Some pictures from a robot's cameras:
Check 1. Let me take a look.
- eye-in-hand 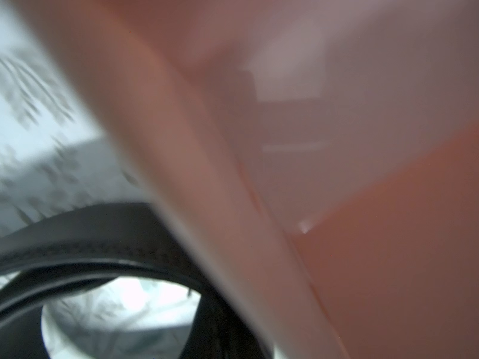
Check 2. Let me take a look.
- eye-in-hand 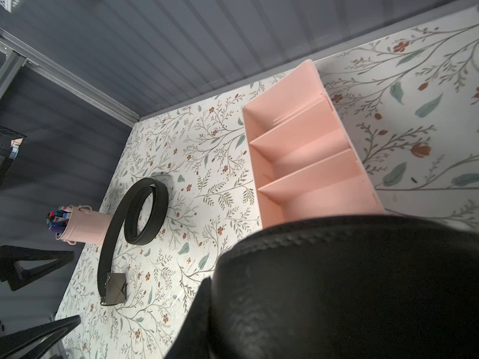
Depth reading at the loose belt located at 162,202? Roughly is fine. Estimated at 476 millimetres.
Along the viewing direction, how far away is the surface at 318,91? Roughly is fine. The depth is 309 millimetres.
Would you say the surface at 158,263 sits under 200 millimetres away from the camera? no
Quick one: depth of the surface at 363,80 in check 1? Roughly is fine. It's roughly 77 millimetres from the lens.
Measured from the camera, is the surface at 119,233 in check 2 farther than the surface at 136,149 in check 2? no
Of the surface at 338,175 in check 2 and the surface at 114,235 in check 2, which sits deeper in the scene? It's the surface at 114,235 in check 2.
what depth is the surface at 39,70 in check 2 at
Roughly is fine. It's roughly 621 millimetres from the lens.
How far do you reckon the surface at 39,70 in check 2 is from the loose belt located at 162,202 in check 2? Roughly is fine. Estimated: 608 millimetres.
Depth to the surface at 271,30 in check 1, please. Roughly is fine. Around 71 millimetres.
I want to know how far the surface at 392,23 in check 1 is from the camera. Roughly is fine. I'd say 72 millimetres.
